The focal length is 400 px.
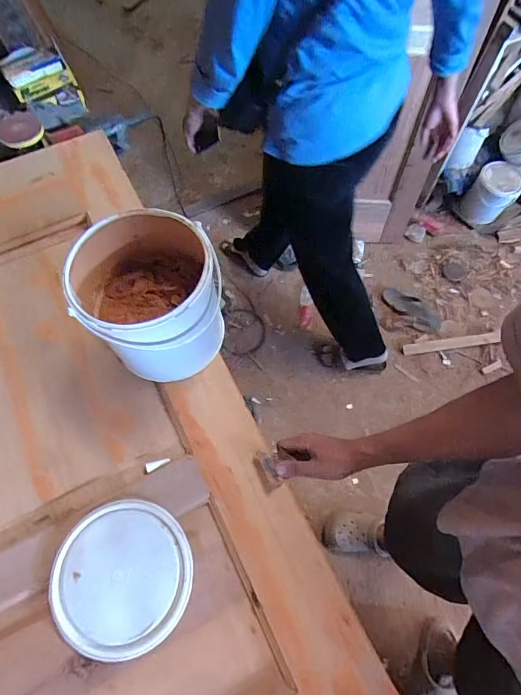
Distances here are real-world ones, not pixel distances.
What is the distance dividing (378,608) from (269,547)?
92.5 centimetres

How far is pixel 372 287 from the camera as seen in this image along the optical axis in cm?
175.2

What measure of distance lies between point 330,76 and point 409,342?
43.44 inches

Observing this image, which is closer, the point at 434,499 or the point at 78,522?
the point at 78,522

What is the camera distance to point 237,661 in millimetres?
492

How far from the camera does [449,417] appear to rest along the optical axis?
49.2 cm

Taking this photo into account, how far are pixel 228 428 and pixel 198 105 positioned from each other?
0.718m

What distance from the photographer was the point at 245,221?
194.1 cm

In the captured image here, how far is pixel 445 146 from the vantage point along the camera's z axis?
114.8 cm

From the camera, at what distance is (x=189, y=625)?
0.509 m

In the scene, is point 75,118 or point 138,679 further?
point 75,118

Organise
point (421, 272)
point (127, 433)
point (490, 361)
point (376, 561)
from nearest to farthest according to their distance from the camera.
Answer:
1. point (127, 433)
2. point (376, 561)
3. point (490, 361)
4. point (421, 272)

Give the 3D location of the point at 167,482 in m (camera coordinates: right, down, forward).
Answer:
(-0.133, 0.193, 0.576)

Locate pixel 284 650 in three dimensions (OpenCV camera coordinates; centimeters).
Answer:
(3.0, 37.1, 49.2)

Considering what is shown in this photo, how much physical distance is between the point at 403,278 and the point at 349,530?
108.2 centimetres

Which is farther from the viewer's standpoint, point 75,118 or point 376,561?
point 376,561

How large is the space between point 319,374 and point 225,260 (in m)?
0.651

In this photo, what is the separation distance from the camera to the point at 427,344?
1601 mm

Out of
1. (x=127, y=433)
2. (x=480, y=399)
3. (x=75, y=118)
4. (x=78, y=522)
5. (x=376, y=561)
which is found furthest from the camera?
(x=376, y=561)

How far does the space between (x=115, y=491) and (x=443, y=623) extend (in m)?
1.081

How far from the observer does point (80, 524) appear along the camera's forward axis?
546 millimetres

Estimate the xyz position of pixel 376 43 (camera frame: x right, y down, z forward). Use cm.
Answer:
(20.9, -54.7, 72.5)

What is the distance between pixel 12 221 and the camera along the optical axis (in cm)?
77.7
